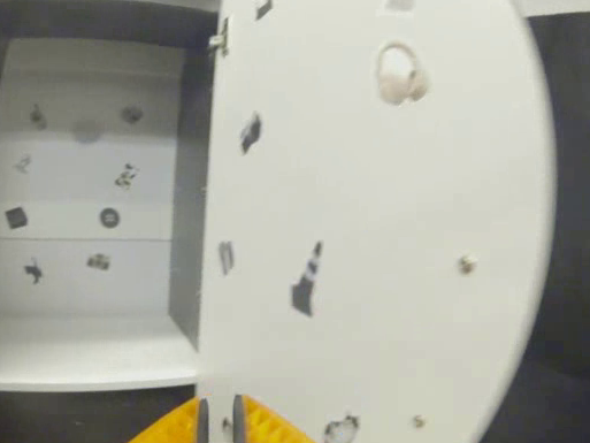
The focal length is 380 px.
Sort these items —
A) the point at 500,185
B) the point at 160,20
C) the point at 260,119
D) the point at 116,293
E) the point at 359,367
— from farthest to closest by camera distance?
the point at 116,293 > the point at 160,20 > the point at 260,119 > the point at 359,367 > the point at 500,185

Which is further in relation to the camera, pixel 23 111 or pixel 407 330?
pixel 23 111

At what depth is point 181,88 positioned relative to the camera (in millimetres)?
659

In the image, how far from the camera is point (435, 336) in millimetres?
169

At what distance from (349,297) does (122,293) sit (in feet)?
1.759

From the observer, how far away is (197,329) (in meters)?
0.496

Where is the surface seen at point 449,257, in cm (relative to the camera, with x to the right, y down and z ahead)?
(7.4, 1.7, 16.8)

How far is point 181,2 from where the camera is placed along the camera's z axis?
1.322ft

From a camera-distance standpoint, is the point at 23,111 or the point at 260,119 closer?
the point at 260,119

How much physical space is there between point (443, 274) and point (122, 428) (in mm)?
596

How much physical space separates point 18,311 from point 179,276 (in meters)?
0.314

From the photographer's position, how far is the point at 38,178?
1.765ft

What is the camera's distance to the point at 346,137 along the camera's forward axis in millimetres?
234

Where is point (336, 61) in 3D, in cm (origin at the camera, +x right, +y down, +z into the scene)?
(3.3, -12.7, 24.0)

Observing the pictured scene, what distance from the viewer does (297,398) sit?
0.848ft

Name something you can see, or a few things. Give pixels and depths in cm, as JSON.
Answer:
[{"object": "bare pale shelf", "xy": [77, 361], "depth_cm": 40.4}]

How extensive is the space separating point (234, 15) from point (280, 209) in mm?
295

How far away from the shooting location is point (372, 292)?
209 millimetres
